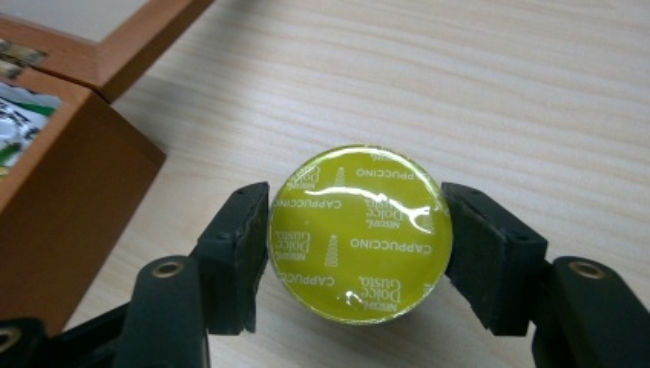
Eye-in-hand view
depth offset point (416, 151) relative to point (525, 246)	8.4 cm.
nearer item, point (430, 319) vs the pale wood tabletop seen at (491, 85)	Point (430, 319).
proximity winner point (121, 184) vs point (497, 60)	Point (121, 184).
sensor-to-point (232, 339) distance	12.7 cm.
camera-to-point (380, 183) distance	8.4 cm.
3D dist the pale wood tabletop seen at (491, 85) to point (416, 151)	5.2 cm.
